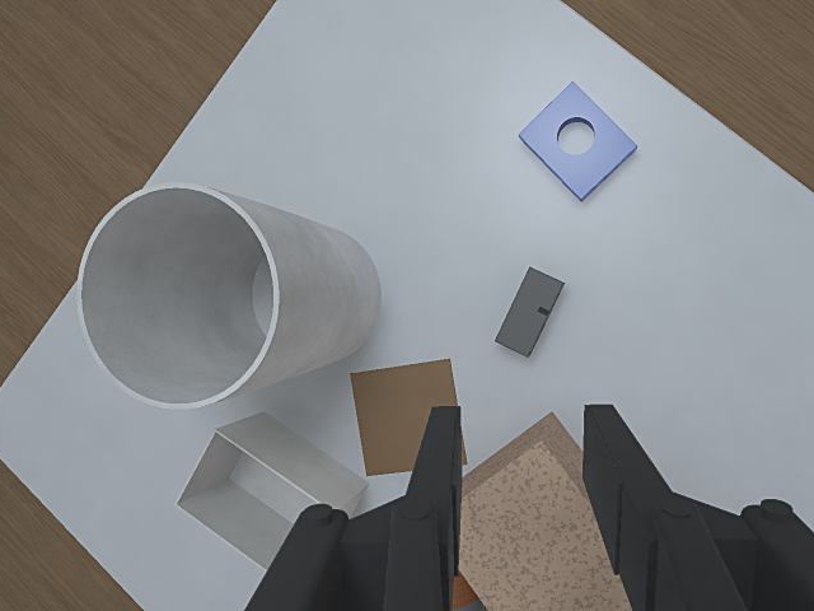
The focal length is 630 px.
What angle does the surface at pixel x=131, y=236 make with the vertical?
1 degree
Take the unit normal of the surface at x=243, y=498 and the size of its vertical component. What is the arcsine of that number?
1 degree
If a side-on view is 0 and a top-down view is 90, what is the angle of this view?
73 degrees
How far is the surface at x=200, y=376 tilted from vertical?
1 degree
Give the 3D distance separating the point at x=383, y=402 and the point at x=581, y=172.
23 centimetres
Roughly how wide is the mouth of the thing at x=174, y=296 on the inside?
12 centimetres
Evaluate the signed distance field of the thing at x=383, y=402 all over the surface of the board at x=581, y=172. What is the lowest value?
15 centimetres
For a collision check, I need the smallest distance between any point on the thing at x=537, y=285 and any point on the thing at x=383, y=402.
4 centimetres
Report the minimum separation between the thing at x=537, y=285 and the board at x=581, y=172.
6 centimetres
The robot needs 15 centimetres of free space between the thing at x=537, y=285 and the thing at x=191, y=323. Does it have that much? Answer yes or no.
no
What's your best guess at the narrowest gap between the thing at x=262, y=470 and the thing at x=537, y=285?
16 centimetres
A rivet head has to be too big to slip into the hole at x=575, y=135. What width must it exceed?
3 centimetres
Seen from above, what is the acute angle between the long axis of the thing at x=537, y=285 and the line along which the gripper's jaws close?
64 degrees
